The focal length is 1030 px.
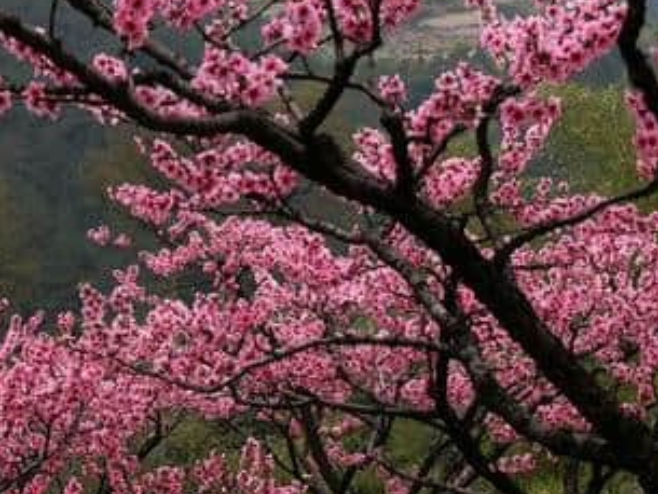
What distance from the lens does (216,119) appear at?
4341 mm

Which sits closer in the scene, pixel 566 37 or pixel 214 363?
pixel 566 37

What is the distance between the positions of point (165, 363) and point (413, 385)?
4.21 meters

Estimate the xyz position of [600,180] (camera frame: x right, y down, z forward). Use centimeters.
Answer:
(739, -182, 2886)

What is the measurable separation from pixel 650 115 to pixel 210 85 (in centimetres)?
210

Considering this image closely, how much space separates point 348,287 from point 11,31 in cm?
733

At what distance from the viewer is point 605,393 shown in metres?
4.92

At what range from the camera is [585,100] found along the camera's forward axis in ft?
100

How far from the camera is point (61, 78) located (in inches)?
224

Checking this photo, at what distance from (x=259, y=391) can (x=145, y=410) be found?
1.32m

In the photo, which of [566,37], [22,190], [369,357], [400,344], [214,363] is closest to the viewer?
[566,37]

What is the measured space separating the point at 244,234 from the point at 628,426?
9.11 m

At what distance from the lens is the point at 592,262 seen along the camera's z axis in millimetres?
11440

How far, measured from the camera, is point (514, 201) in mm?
8520

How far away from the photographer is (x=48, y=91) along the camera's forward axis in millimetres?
4475

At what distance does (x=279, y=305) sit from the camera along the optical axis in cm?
1244

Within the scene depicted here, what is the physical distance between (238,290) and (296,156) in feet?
26.3

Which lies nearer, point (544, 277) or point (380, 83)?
point (380, 83)

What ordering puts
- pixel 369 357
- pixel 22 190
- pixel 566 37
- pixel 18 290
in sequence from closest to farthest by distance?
pixel 566 37, pixel 369 357, pixel 18 290, pixel 22 190

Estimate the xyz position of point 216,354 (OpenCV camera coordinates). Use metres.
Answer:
(-1.18, 1.13, 10.69)

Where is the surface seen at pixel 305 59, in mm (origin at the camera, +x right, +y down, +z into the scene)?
(-127, -976, 5357)

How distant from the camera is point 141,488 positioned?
33.5 feet

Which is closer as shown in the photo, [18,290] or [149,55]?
[149,55]
